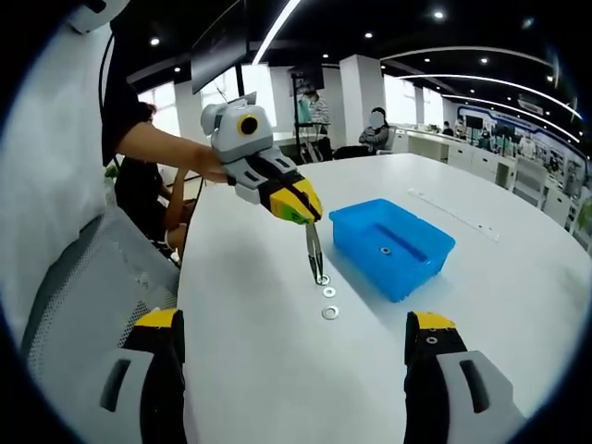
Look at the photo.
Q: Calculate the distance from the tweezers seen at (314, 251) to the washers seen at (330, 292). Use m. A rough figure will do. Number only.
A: 0.06
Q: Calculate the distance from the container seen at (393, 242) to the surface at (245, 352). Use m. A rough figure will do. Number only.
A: 0.27
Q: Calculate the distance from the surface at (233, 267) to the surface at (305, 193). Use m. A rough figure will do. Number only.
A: 0.17
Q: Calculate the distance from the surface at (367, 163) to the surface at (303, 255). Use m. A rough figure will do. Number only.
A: 0.66
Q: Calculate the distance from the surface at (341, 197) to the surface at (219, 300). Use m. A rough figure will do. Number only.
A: 0.37
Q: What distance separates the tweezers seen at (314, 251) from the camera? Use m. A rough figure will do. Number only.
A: 0.21
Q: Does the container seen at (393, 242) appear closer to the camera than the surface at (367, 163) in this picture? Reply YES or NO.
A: YES
